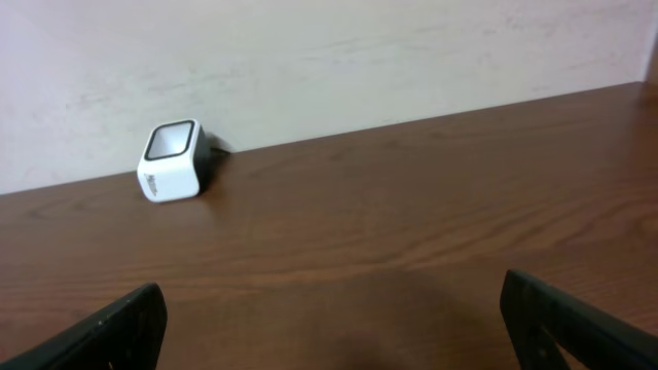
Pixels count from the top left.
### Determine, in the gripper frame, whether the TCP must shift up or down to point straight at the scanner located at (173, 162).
down

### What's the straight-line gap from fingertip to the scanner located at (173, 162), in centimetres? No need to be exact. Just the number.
45

